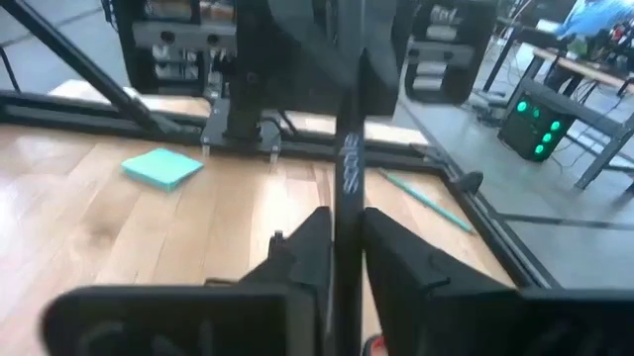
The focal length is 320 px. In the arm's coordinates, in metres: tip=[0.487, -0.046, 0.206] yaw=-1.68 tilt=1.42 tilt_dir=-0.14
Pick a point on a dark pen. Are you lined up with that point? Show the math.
Dark pen: pixel (347, 148)
Spot straight below the gripper: (347, 231)
Offset right in the image: about -0.007 m
Offset up in the image: about 0.007 m
Image right, in the arm's axes = (cos(yaw), sin(yaw)) = (cos(-1.68), sin(-1.68)) = (-0.109, -0.994)
Image up, in the arm's axes = (-sin(yaw), cos(yaw)) = (0.994, -0.109)
Move = offset right * image right + offset up * image up = -0.007 * (-0.109, -0.994) + 0.007 * (0.994, -0.109) = (0.008, 0.006) m
Goal = tip + move = (0.487, -0.046) + (0.008, 0.006) = (0.495, -0.040) m
Length of the move = sqrt(0.008^2 + 0.006^2) = 0.010 m
Lined up (within 0.02 m)? 0.010 < 0.02, so yes
